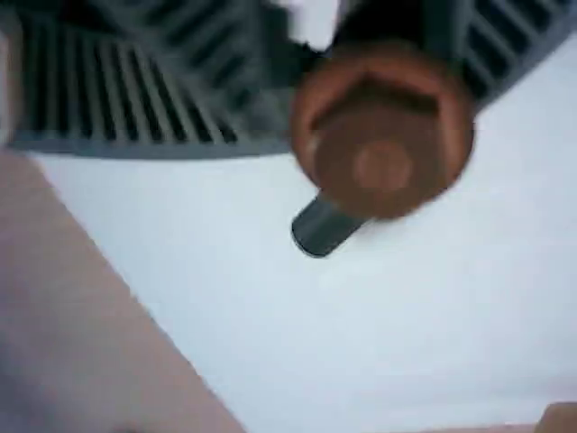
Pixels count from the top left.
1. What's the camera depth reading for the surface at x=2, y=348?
16.8 centimeters
